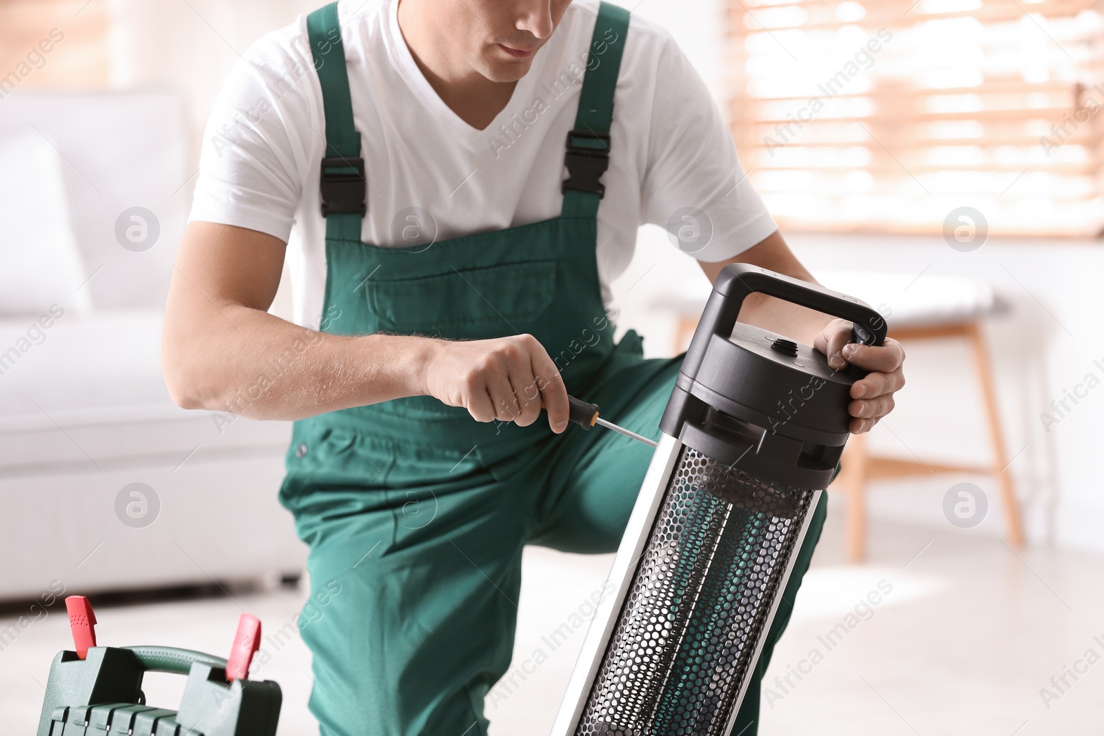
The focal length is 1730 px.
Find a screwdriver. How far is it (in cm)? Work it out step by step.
Location: (593, 419)
Edge pixels: (541, 401), (655, 445)
Size in pixels = √((655 − 541)² + (445 − 401)²) = 122 px
True size ≈ 11.4 cm
Distance from the camera = focal length × true size / size in pixels = 1730 × 11.4 / 122 = 161.7 cm
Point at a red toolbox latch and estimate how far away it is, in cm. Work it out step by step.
Location: (243, 648)
Edge pixels: (232, 681), (253, 616)
Size in pixels = √((253 − 232)² + (681 − 616)²) = 68 px
True size ≈ 6.0 cm
Distance from the camera = focal length × true size / size in pixels = 1730 × 6.0 / 68 = 152.6 cm
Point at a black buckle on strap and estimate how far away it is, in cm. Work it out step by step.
Location: (586, 161)
Edge pixels: (584, 191), (588, 130)
Size in pixels = √((588 − 584)² + (191 − 130)²) = 61 px
True size ≈ 7.0 cm
Distance from the camera = focal length × true size / size in pixels = 1730 × 7.0 / 61 = 198.5 cm
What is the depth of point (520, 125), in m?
2.008
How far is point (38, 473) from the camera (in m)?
2.912
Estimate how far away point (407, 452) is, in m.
2.015
